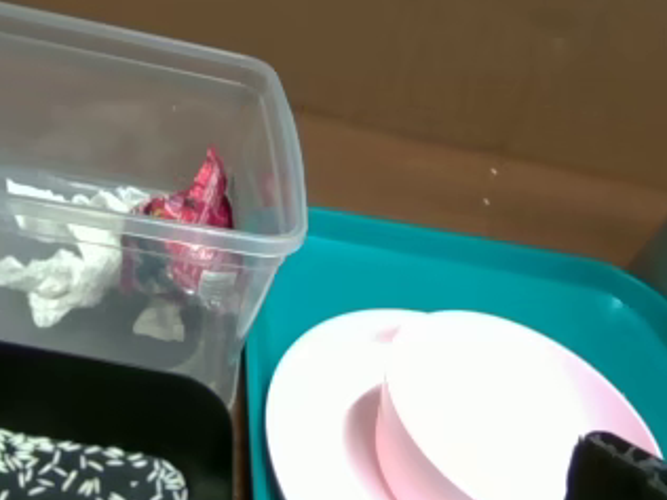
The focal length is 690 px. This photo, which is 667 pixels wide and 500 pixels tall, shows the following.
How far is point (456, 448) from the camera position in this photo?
282 millimetres

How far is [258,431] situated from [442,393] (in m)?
0.081

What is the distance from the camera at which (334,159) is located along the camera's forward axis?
0.564 metres

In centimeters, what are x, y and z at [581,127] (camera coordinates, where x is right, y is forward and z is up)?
(23.1, 67.6, 11.6)

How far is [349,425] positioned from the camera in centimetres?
31.5

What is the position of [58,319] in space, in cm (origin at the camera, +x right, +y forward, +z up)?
(-11.4, 27.4, -2.9)

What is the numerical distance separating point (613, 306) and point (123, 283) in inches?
14.45

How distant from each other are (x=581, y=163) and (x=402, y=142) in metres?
0.190

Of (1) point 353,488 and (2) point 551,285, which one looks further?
(2) point 551,285

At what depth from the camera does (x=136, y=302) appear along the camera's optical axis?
27.0 cm

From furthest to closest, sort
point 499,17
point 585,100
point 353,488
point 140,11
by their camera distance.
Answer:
point 585,100
point 499,17
point 140,11
point 353,488

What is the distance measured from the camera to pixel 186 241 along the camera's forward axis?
243 millimetres

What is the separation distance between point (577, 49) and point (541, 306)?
0.276 metres

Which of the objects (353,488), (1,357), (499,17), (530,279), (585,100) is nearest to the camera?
(1,357)

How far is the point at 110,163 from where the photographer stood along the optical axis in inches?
15.96

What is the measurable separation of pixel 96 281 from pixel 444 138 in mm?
465

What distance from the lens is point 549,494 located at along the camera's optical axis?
282 mm

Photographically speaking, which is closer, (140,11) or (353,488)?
(353,488)

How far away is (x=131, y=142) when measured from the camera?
15.74 inches

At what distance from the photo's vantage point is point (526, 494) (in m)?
0.278

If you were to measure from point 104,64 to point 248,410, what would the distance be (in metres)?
0.207

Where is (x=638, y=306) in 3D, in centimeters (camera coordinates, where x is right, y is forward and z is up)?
(20.9, 50.7, -3.9)

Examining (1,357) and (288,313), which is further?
(288,313)
